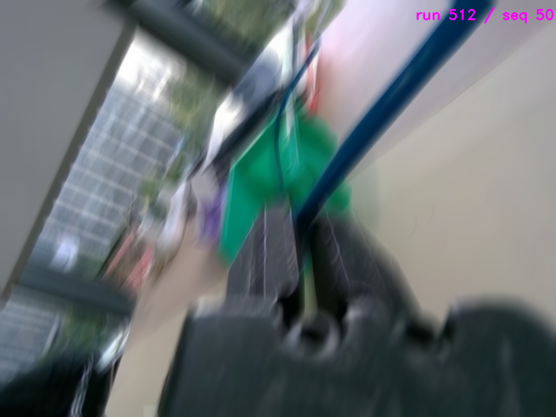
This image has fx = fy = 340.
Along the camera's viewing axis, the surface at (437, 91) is 11.3 in out.
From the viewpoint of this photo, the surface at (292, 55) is 20.0 in away.
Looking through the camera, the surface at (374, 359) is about 2.1 in away.
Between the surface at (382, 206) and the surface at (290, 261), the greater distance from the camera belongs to the surface at (382, 206).
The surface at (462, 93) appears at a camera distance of 10.4 in.
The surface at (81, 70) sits 29.2 in from the camera.
